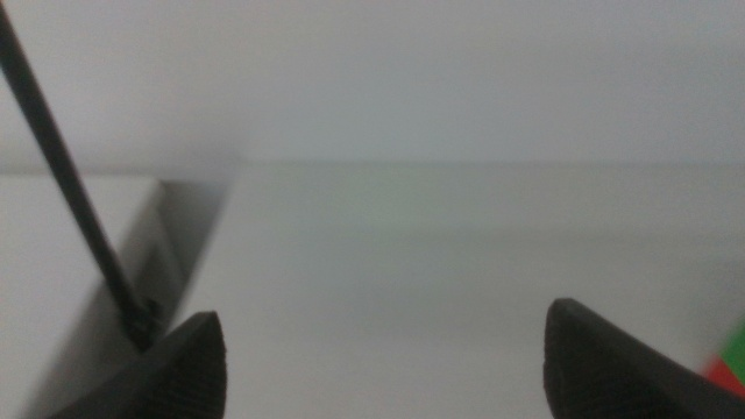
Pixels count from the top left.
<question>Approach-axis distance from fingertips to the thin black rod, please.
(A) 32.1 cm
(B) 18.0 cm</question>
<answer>A</answer>
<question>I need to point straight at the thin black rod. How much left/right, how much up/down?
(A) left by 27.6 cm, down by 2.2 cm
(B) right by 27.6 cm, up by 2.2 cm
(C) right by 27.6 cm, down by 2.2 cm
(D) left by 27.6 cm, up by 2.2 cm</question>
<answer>D</answer>
